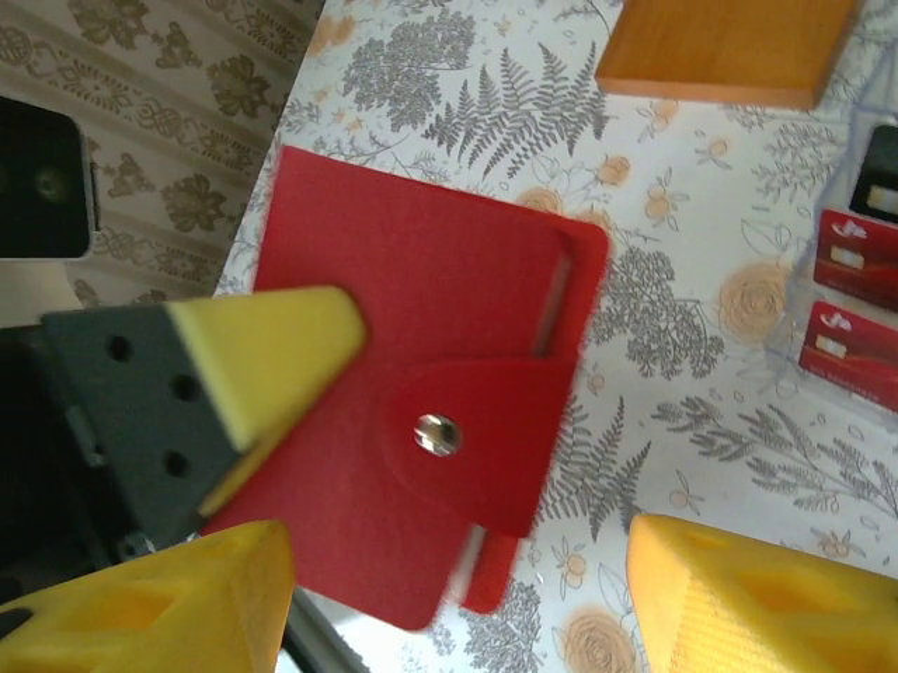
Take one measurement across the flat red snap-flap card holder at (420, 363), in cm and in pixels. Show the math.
True size: about 10.5 cm
Edge pixels: (340, 602), (447, 190)
Size in pixels = sqrt((447 - 340)^2 + (602 - 190)^2) = 426 px
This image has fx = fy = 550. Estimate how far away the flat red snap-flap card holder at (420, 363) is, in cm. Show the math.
Depth = focal length * true size / size in pixels = 550 * 10.5 / 426 = 13.6 cm
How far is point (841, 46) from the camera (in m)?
0.256
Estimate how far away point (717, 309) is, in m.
0.276
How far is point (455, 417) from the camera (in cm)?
12.6
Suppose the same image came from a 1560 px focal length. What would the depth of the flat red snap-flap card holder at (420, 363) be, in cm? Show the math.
Depth = focal length * true size / size in pixels = 1560 * 10.5 / 426 = 38.5 cm
